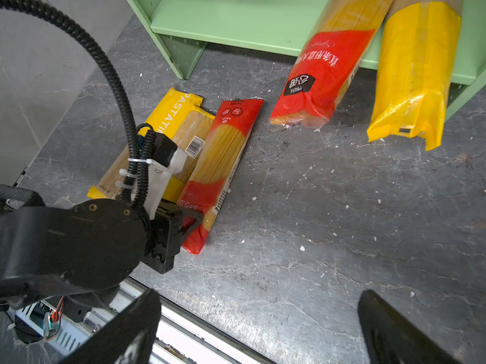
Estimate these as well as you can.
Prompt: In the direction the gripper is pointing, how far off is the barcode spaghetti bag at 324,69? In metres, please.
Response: The barcode spaghetti bag at 324,69 is 0.186 m ahead.

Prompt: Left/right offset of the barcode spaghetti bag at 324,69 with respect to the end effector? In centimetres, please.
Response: Looks like 6.5 cm right.

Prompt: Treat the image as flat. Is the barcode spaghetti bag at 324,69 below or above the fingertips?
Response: In the image, the barcode spaghetti bag at 324,69 is above the fingertips.

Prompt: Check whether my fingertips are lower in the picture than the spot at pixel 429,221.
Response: Yes.

